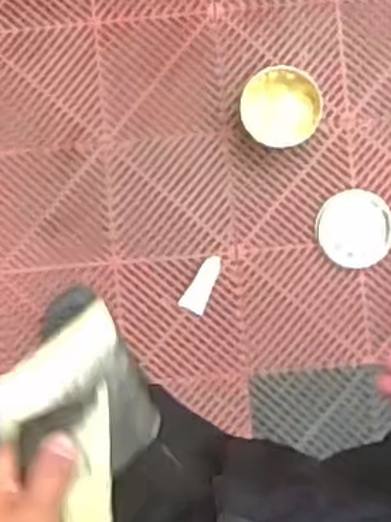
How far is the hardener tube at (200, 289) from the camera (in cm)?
137.1
